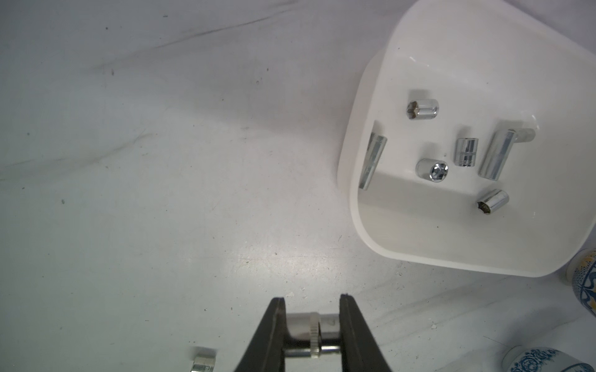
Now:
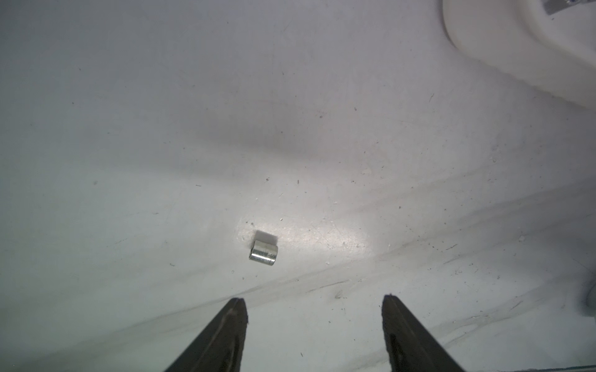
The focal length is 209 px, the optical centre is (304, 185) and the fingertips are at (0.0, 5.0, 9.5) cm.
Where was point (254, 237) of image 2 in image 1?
[197, 352]
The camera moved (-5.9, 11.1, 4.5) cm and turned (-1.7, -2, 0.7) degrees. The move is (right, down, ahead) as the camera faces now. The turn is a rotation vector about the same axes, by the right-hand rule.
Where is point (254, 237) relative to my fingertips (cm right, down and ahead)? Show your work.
Same point in image 1: (197, 352)
Lens distortion: small, but non-square pixels can throw off triangulation
Depth ≈ 17.4 cm
Right of the camera ≈ -4.2 cm
Down from the camera ≈ 4.1 cm
Offset = (right, down, depth) − fingertips = (-4.2, 4.1, 17.4) − (0.0, 5.0, 9.5) = (-4.2, -0.9, 7.9) cm
Between the fingers? no
